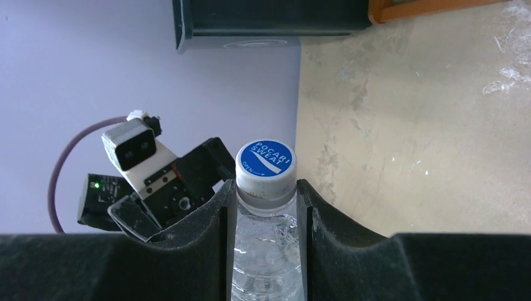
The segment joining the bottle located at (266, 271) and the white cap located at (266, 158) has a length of 6.2 cm.
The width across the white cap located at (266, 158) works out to 2.8 cm.
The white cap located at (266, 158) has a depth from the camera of 12.6 cm.
